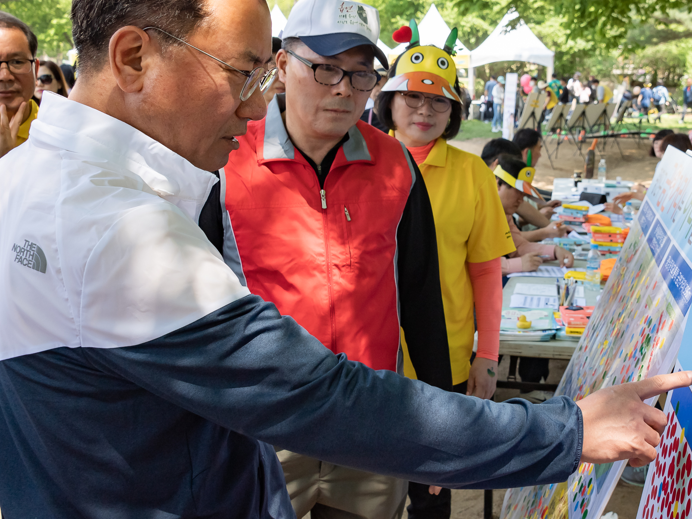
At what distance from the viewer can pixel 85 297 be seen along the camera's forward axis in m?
0.98

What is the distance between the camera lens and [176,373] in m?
0.97

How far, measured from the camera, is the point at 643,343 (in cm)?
167

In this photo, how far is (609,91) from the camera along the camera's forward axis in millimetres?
22895

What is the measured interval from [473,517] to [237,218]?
229 centimetres

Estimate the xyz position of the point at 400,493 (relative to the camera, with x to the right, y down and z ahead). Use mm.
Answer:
(171, 710, 2222)

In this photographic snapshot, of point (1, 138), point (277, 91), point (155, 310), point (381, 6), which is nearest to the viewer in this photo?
point (155, 310)

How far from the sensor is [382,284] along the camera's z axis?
2.07 metres

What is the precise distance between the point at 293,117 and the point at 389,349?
73cm

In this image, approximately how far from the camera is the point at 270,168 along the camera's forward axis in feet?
6.72

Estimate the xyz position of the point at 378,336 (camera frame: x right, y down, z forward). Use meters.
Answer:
(0.10, 0.22, 2.08)

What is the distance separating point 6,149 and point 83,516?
7.42ft

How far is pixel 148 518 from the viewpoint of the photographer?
112 centimetres

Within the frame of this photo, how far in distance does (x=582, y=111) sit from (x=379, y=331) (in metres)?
16.0

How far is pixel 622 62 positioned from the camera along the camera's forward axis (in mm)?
44503

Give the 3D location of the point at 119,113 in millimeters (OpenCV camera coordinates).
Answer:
(-334, -219, 1126)

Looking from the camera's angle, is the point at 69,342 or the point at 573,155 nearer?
the point at 69,342

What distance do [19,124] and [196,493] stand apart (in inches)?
98.8

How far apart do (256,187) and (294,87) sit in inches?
13.0

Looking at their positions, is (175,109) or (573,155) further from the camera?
(573,155)

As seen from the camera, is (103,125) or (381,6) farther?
(381,6)

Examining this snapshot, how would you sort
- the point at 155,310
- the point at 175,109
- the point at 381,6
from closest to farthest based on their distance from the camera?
the point at 155,310, the point at 175,109, the point at 381,6

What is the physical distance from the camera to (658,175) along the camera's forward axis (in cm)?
252
